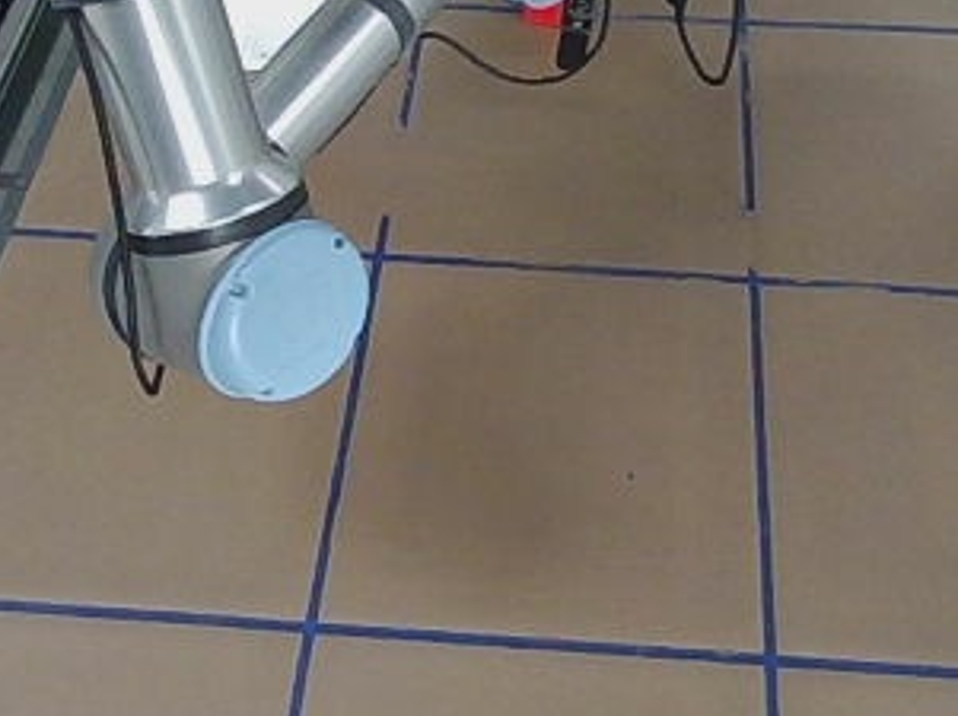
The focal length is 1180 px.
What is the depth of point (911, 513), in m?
1.087
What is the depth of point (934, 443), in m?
1.129
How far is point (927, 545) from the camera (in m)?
1.069
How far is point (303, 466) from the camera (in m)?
1.117
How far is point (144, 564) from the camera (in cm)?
106.0
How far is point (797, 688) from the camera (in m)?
0.994
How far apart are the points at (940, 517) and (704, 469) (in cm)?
21.9
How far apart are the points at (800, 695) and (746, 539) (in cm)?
14.3
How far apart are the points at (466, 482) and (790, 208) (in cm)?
48.2
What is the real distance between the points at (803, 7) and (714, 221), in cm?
37.2
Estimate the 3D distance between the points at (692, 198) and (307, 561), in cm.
57.1
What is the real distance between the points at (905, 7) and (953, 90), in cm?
14.9
